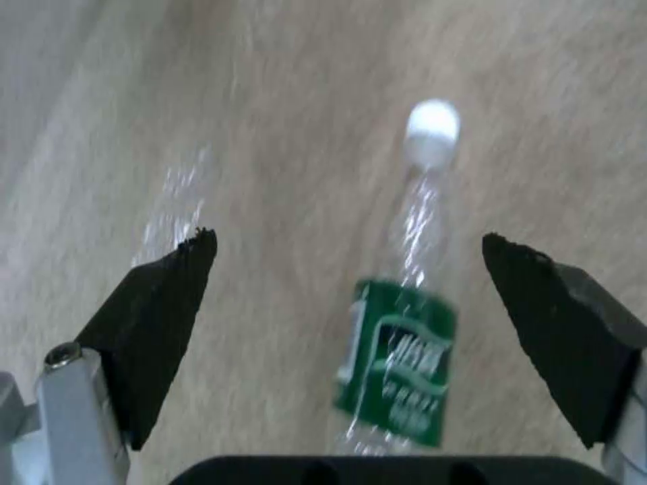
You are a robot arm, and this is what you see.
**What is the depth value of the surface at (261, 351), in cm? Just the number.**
25.3

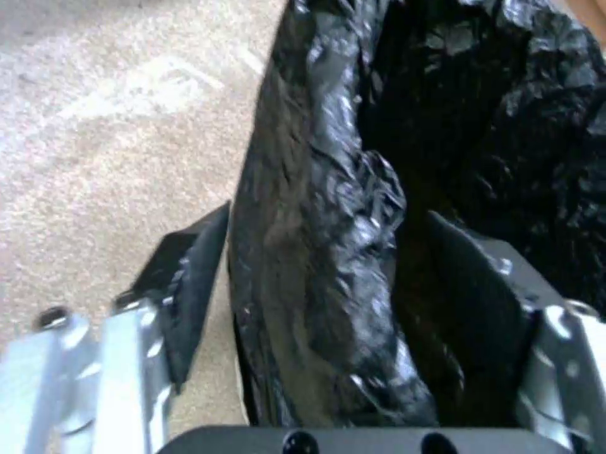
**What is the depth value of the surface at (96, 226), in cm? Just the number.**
30.0

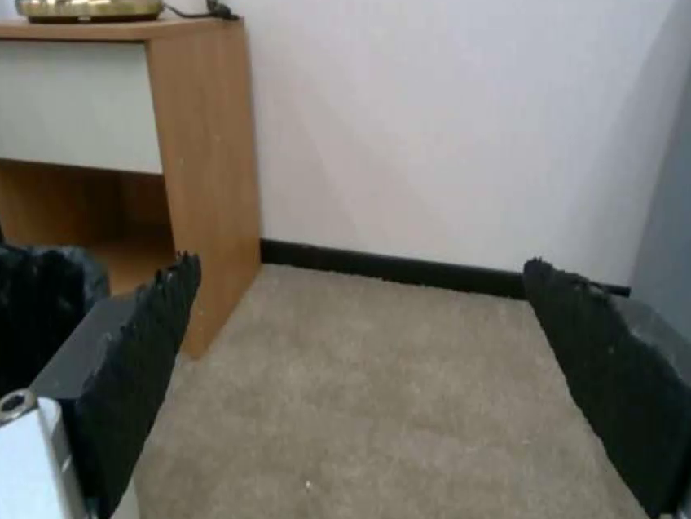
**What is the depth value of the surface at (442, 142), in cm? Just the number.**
84.7

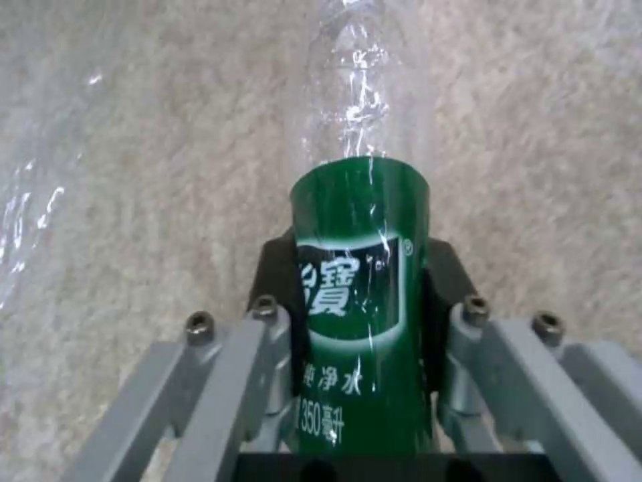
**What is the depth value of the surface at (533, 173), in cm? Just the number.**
15.5

